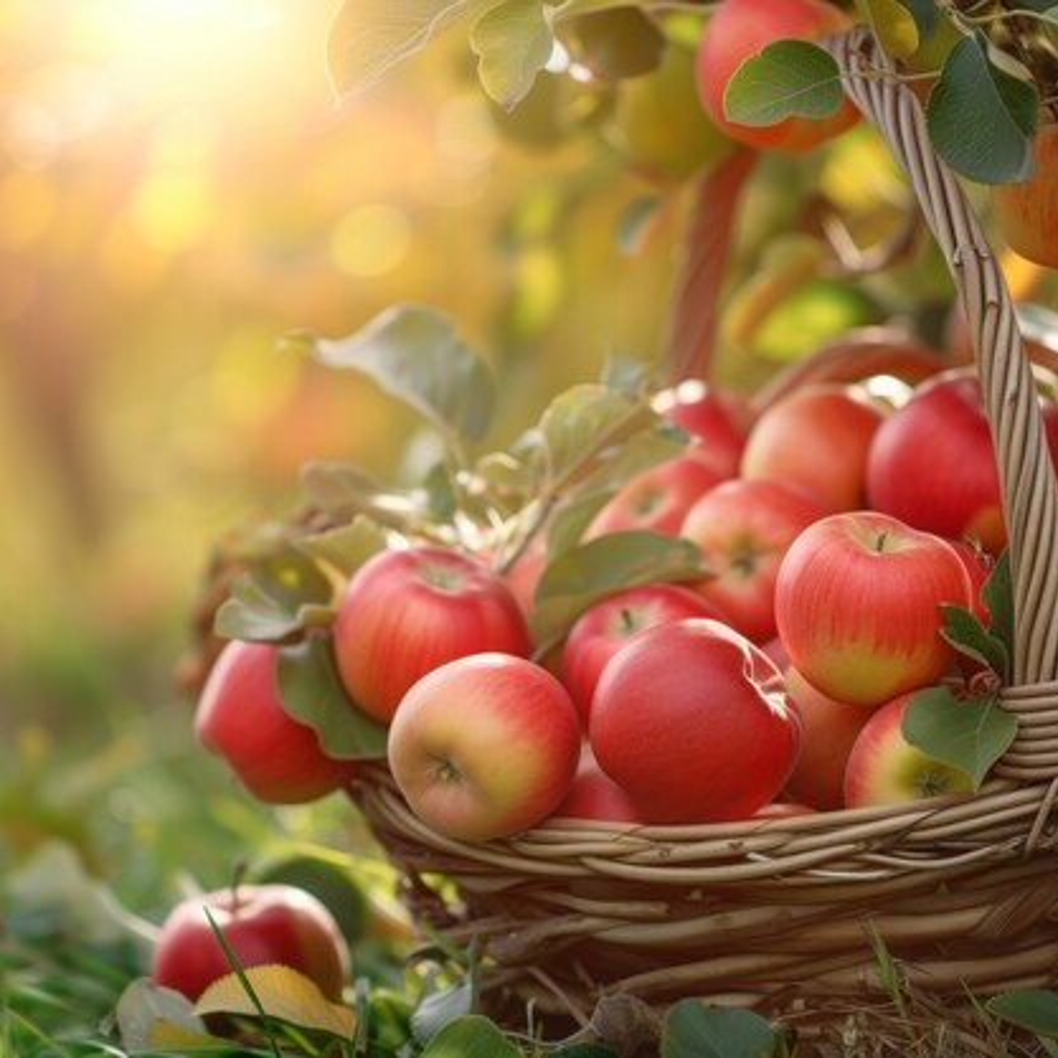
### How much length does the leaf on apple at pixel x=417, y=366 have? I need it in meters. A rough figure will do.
0.08 meters

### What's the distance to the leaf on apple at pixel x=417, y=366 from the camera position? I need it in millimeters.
1054 millimeters

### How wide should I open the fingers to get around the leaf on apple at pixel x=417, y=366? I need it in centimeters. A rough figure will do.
4 centimeters

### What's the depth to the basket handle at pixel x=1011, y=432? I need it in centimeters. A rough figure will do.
85 centimeters

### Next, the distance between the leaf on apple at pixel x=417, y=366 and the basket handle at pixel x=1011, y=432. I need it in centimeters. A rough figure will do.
29 centimeters

